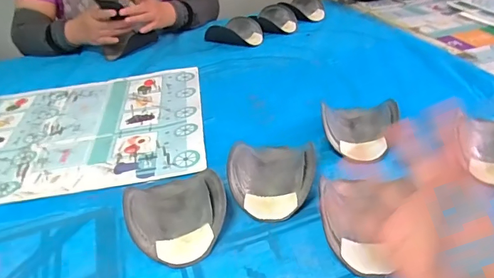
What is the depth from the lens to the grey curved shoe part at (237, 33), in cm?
103.3
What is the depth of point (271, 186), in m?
0.516
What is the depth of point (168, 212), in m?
0.476
